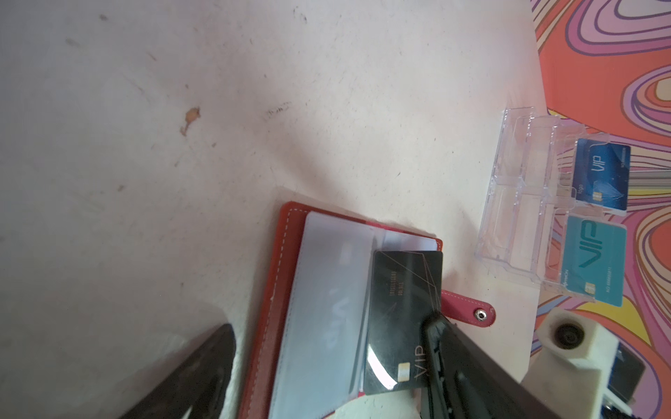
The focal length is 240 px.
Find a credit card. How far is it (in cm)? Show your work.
Pixel: (602, 160)
Opposite edges: (598, 205), (605, 143)
Size in the image = √((605 − 598)² + (205 − 143)²) = 62 px
True size ≈ 8.1 cm
Distance from the camera = focal length × true size ÷ size in the image = 240 × 8.1 ÷ 62 = 31.4 cm
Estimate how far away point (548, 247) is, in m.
0.279
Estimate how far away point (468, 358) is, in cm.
7.7
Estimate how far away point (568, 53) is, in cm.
45.1
